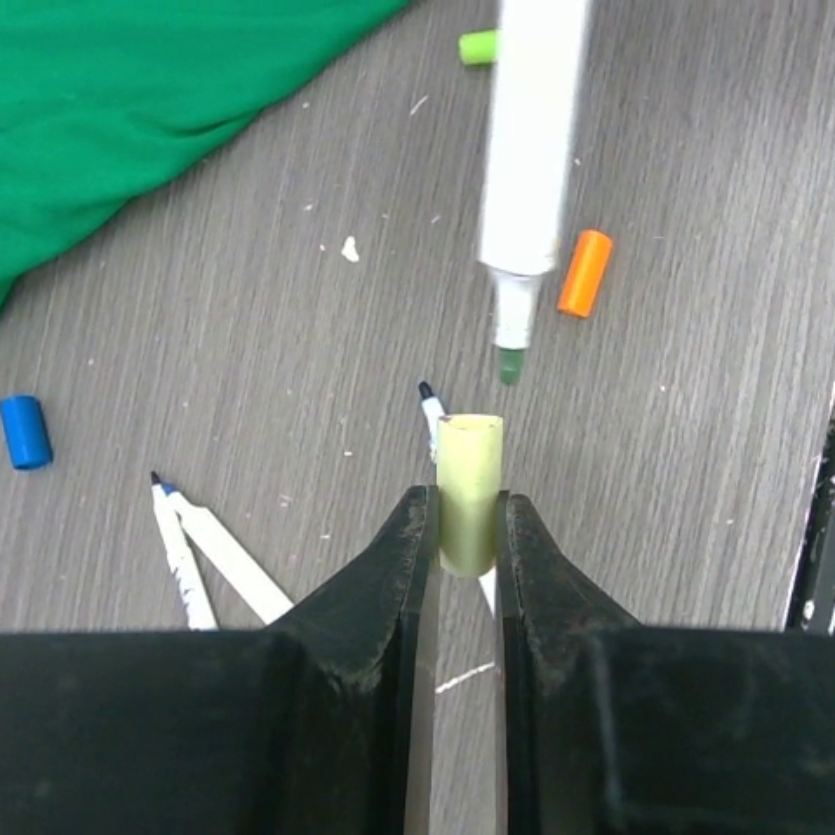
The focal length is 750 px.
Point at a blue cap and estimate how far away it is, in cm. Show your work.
Pixel: (23, 421)
Edges: (16, 394), (34, 469)
Span in the image = sqrt((34 - 16)**2 + (469 - 394)**2) = 77 px
True span ~ 3.4 cm
Distance from the camera = focal length * true span / span in the image = 750 * 3.4 / 77 = 33.1 cm
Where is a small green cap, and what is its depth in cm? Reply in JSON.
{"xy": [479, 42], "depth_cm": 28.5}
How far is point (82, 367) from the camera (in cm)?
33.5
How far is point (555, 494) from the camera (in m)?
0.28
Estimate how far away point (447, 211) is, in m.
0.30
